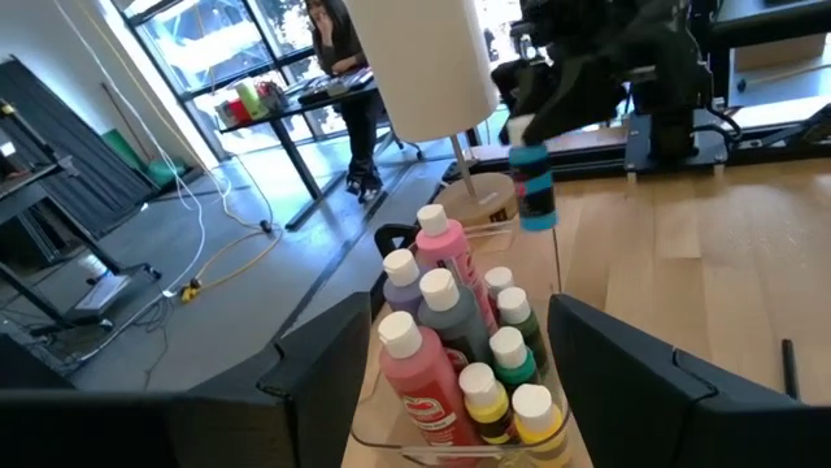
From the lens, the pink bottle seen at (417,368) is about 30.4 cm away.
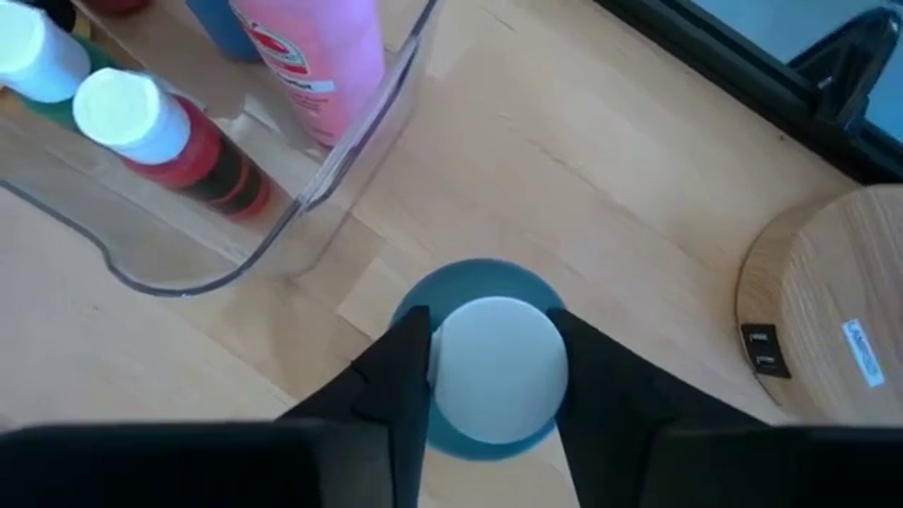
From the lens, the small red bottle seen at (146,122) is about 14.5 cm away.
